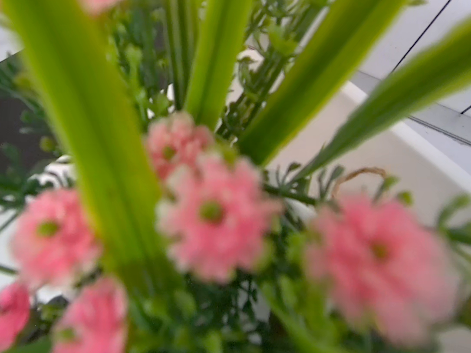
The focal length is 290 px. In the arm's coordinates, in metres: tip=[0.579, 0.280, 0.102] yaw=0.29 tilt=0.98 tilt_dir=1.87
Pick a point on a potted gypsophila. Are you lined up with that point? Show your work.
Potted gypsophila: at (334, 303)
Where the gripper would land, going straight down: (201, 316)
Gap right in the picture ≈ 0.025 m
Gap up in the picture ≈ 0.000 m
Picture right, in the arm's axes = (cos(yaw), sin(yaw)) = (cos(0.29), sin(0.29)) = (0.958, 0.286)
Picture up, in the arm's axes = (-sin(yaw), cos(yaw)) = (-0.286, 0.958)
Move = gap right · picture right + gap up · picture up = 0.025 · (0.958, 0.286) + 0.000 · (-0.286, 0.958) = (0.024, 0.007) m
Goal = tip + move = (0.579, 0.280) + (0.024, 0.007) = (0.603, 0.287) m
Length of the move = √(0.024² + 0.007²) = 0.025 m
Lined up (within 0.02 m)? 0.025 ≥ 0.02, so no
